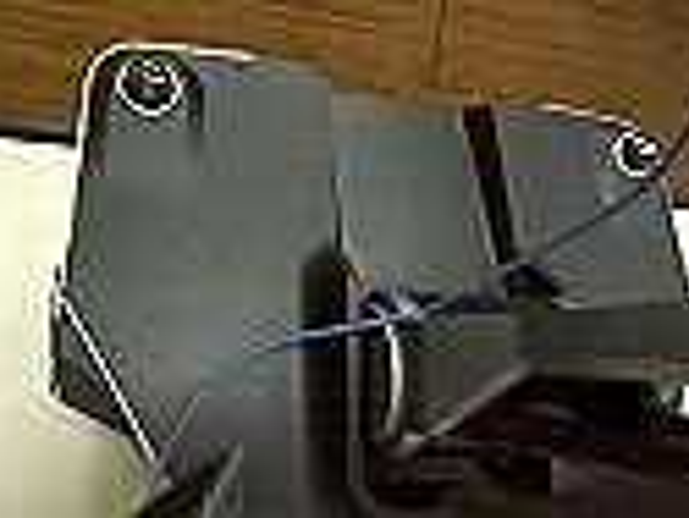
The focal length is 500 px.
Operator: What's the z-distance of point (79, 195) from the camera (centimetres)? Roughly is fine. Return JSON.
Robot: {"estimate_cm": 40}
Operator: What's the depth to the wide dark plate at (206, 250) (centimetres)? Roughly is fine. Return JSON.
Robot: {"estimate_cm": 42}
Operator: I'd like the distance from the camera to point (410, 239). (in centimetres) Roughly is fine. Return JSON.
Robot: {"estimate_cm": 52}
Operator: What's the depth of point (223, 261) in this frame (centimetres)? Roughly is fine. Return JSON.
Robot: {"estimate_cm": 42}
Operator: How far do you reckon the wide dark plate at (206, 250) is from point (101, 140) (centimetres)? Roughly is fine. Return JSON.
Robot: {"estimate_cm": 13}
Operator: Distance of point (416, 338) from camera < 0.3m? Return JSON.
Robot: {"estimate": false}
